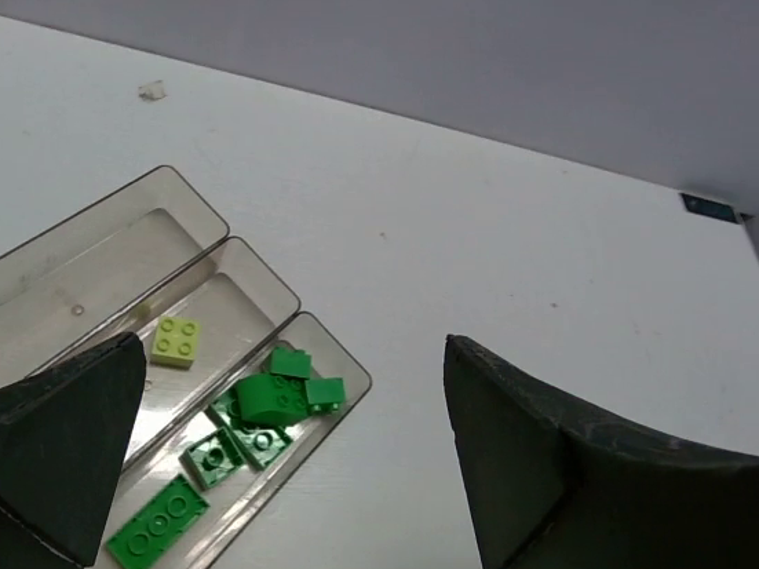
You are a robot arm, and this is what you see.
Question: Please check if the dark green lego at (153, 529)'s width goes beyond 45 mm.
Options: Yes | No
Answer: No

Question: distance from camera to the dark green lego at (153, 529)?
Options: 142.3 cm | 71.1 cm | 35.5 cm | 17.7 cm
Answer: 35.5 cm

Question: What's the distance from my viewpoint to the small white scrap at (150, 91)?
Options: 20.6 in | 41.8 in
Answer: 20.6 in

